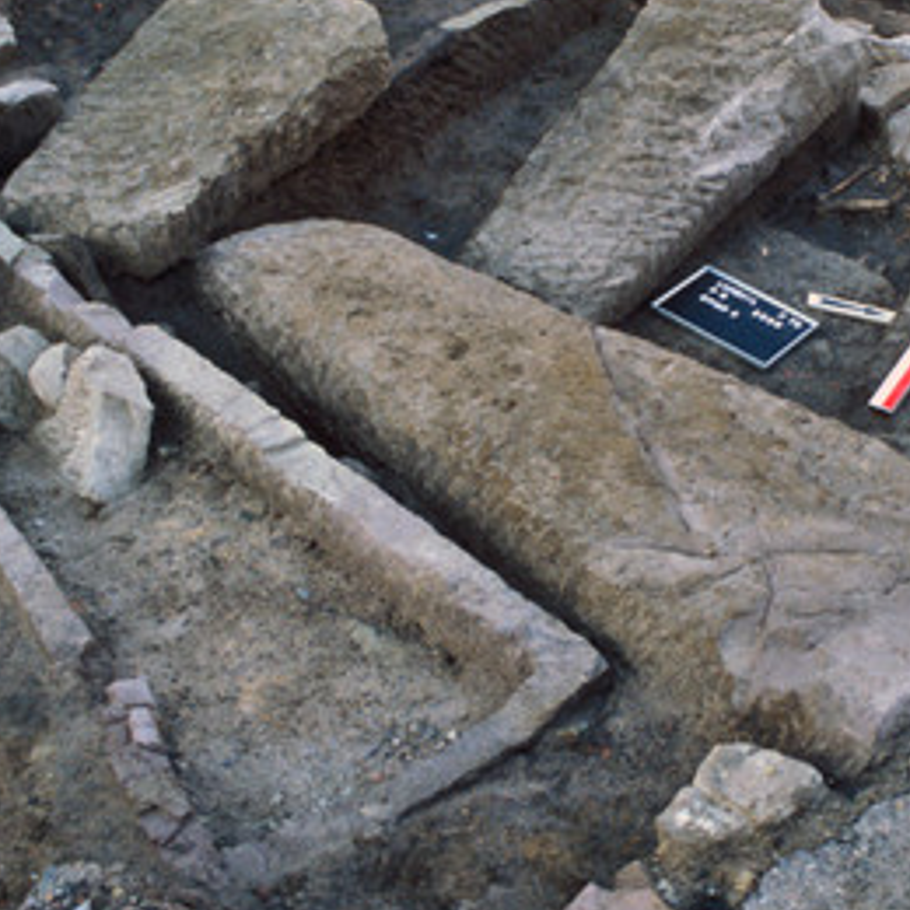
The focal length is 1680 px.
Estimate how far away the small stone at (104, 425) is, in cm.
331.1
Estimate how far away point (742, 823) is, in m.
2.527
